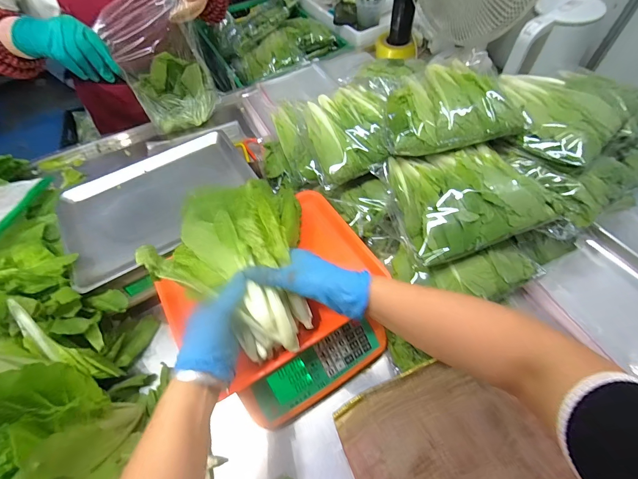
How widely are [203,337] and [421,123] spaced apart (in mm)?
435

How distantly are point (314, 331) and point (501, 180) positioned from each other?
0.343 meters

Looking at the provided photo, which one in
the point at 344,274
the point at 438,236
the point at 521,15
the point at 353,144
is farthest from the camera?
the point at 521,15

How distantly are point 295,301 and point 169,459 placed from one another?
0.202 metres

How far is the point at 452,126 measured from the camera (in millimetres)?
479

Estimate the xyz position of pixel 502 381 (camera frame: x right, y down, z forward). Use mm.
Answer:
(177, 136, 294)

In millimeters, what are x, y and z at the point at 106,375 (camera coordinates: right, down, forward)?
(-315, 202, 454)

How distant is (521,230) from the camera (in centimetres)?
42.4

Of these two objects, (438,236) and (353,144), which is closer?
(438,236)

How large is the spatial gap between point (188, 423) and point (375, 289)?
0.712 feet

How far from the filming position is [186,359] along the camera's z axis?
0.300 meters

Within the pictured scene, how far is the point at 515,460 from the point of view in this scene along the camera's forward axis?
41.9 centimetres

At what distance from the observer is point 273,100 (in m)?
0.882

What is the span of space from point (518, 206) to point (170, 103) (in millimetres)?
732

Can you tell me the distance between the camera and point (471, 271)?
1.450 ft

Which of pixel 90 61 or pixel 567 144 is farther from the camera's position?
pixel 90 61

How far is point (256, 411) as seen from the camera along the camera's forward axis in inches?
16.86

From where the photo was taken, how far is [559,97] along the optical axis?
49.2cm

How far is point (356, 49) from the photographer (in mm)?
992

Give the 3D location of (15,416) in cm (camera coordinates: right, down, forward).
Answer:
(-33.5, 19.5, 33.8)

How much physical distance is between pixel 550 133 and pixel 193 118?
29.92 inches

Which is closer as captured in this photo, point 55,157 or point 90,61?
point 90,61

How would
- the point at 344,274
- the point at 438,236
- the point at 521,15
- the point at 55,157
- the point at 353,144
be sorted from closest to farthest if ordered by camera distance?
the point at 344,274 → the point at 438,236 → the point at 353,144 → the point at 521,15 → the point at 55,157
